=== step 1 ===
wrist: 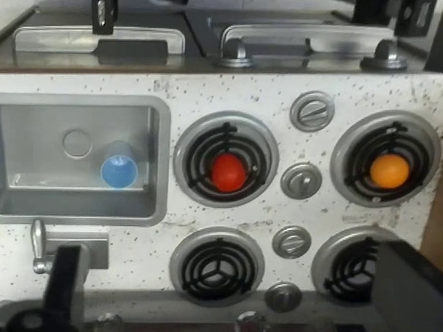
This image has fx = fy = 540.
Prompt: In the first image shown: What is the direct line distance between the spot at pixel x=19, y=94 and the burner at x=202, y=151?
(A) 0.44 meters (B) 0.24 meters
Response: B

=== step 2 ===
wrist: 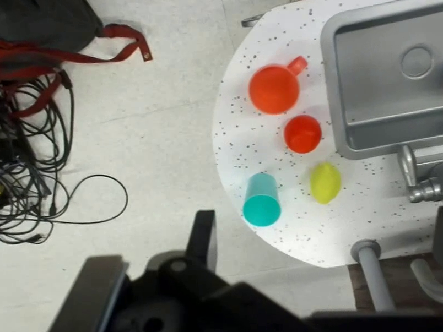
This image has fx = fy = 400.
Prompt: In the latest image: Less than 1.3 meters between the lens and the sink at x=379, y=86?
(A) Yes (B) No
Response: A

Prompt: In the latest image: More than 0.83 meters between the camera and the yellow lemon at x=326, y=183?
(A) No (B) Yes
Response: A

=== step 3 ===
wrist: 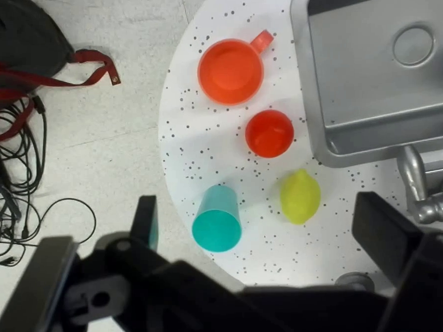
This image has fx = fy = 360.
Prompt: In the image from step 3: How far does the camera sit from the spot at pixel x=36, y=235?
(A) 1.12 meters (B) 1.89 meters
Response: A

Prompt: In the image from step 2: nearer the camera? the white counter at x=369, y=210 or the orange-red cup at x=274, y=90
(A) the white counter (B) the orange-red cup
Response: B

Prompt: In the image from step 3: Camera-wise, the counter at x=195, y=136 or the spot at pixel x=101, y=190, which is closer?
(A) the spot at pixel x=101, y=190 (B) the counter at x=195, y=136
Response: B

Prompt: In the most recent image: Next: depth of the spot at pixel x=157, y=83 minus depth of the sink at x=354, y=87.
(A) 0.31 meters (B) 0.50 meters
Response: B

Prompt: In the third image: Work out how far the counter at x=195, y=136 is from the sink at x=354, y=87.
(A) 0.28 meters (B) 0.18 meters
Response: B

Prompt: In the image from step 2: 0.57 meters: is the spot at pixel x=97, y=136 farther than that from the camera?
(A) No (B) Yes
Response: B

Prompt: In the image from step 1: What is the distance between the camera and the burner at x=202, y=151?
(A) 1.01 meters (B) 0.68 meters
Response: B

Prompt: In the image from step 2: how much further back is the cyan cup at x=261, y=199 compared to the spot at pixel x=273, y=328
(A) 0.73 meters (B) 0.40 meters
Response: B

